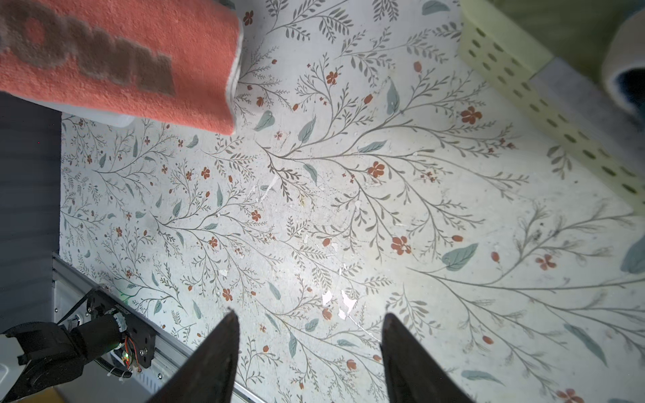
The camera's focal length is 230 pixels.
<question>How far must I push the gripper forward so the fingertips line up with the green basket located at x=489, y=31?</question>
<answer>8.8cm ahead.</answer>
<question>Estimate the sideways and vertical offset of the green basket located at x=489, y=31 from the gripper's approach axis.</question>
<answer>Move 10.1cm right and 10.8cm up.</answer>
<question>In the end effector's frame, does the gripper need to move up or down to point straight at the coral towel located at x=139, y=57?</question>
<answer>Move up.</answer>
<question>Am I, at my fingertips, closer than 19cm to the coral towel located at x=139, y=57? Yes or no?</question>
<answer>No</answer>
